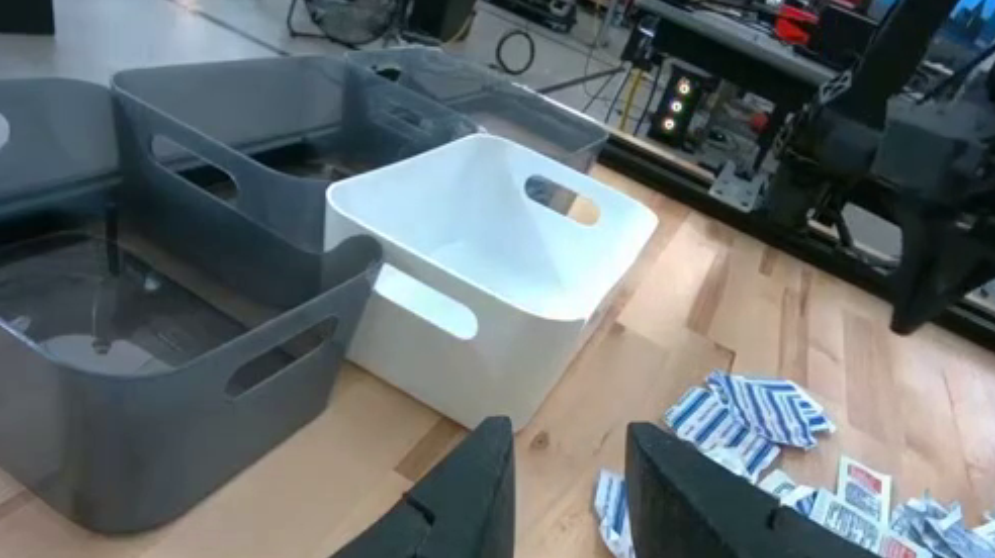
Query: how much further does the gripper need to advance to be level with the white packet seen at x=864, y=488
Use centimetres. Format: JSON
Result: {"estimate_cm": 25.0}
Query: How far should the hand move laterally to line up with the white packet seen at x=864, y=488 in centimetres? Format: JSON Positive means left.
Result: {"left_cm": -20.4}
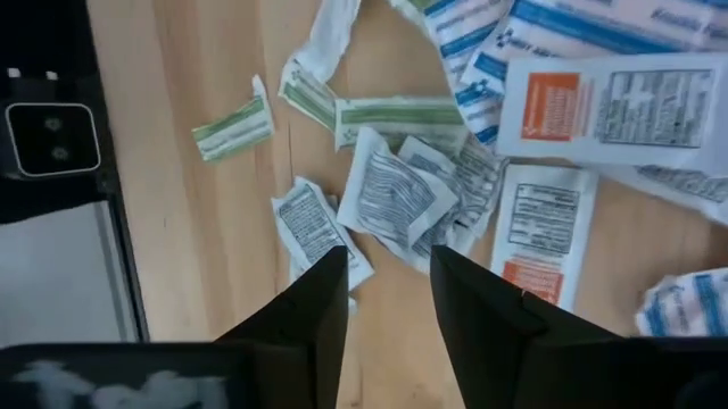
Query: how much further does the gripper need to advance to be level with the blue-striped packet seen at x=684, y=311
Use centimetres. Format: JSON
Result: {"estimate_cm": 0.8}
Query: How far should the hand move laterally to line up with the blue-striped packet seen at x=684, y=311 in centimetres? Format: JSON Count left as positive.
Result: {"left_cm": -9.9}
